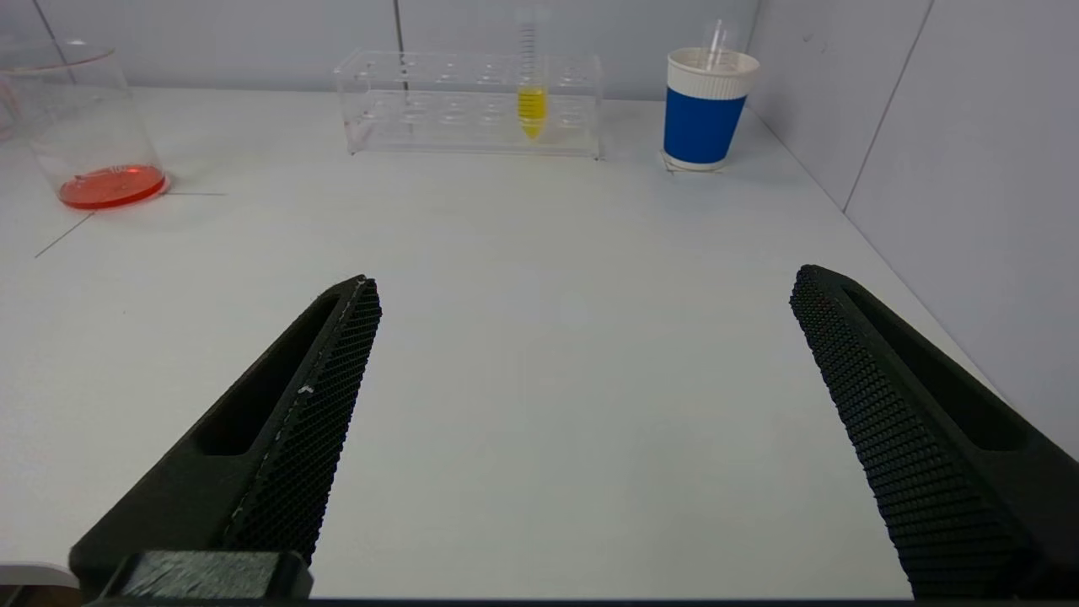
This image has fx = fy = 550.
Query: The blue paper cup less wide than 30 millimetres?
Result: Nope
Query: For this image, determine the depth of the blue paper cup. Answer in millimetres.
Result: 453 millimetres
